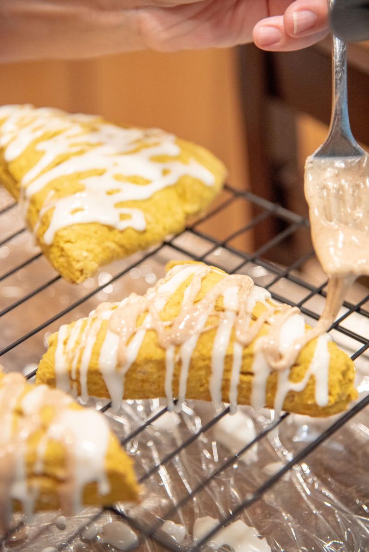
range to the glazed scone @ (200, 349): 13.5 inches.
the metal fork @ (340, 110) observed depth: 15.0 inches.
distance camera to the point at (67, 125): 18.2 inches.
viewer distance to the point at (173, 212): 17.1 inches.
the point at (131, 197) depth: 16.8 inches.
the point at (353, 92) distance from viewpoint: 19.3 inches.
